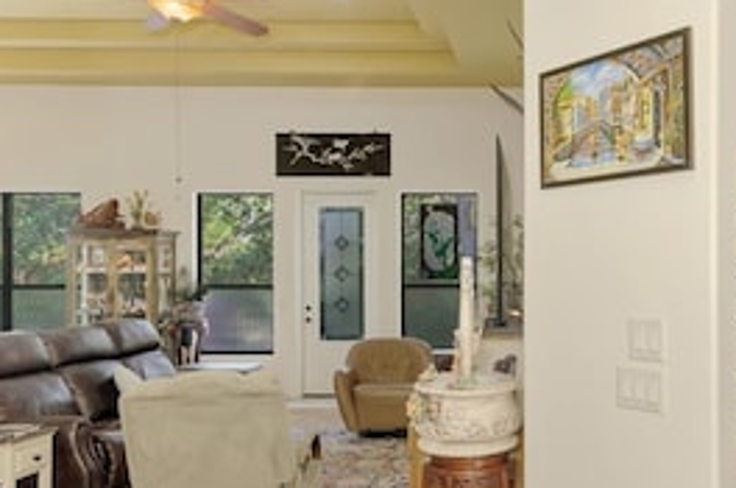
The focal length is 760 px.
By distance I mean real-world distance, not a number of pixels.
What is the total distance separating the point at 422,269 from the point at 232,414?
486cm

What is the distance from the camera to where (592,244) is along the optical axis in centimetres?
209

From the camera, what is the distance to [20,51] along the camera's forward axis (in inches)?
330

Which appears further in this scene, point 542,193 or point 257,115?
point 257,115

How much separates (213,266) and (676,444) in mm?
7294

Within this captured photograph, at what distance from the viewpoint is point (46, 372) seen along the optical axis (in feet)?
17.0

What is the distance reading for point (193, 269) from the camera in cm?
864

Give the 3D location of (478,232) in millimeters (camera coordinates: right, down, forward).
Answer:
(1206, -113, 7999)

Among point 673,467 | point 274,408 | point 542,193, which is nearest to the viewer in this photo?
point 673,467

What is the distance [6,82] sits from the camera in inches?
348

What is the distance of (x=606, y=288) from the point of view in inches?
80.4

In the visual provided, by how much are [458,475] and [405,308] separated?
5.74m

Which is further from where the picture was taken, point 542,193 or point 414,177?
point 414,177

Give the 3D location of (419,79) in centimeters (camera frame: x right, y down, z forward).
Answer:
(58, -165, 781)

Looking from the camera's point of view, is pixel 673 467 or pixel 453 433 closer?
pixel 673 467

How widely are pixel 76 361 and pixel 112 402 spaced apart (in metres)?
0.36

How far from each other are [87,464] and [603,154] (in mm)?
3542

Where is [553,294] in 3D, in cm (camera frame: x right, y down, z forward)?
(57, 15, 223)

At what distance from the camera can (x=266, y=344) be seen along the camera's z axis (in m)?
8.56

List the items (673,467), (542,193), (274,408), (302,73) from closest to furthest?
(673,467), (542,193), (274,408), (302,73)

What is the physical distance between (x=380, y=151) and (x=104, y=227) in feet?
8.73

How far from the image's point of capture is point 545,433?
226cm

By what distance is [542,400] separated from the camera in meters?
2.27
